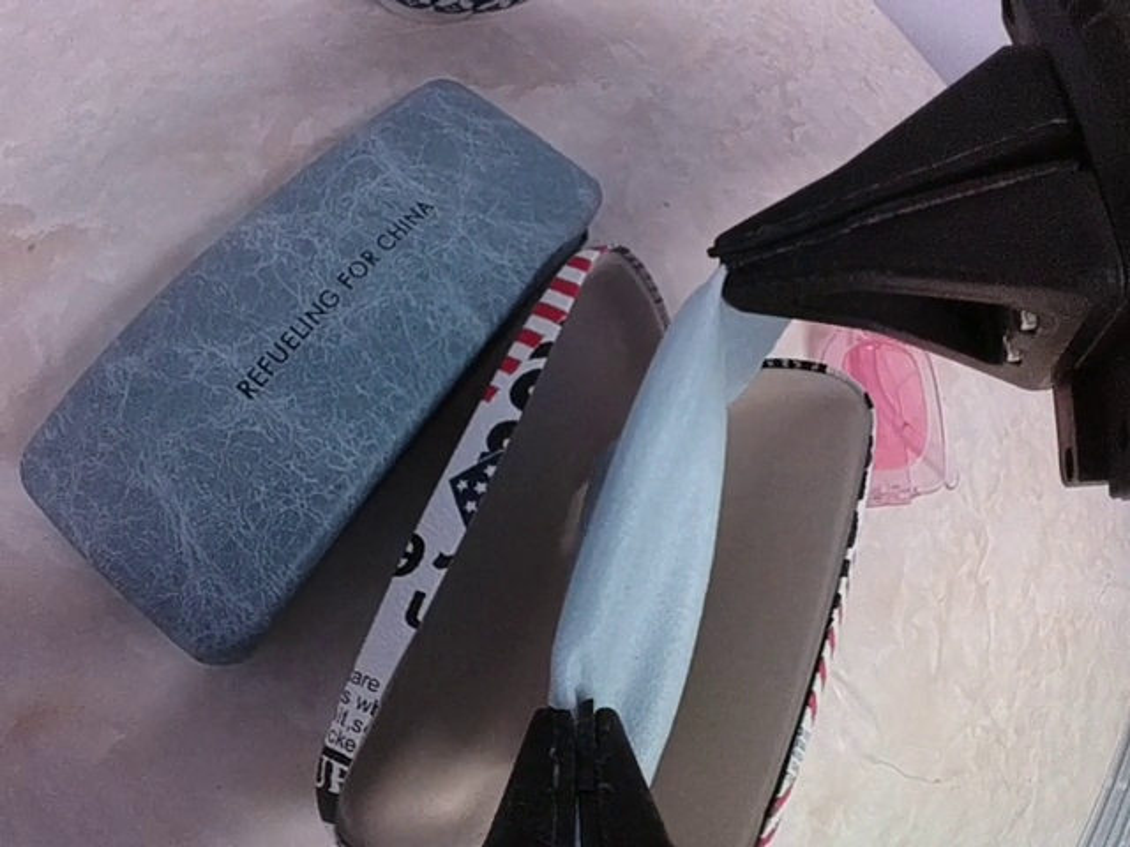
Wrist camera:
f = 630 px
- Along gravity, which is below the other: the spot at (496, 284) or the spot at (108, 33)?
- The spot at (108, 33).
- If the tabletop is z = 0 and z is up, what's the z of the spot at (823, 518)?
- 1.9 inches.
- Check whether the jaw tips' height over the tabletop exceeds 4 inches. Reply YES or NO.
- NO.
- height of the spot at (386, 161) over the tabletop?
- 1.3 inches.
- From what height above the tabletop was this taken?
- 6.2 inches.
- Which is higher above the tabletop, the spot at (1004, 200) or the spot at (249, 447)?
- The spot at (1004, 200).
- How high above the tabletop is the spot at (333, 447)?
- 1.3 inches.
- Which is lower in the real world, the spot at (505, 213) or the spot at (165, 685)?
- The spot at (165, 685).
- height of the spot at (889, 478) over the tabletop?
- 0.7 inches.
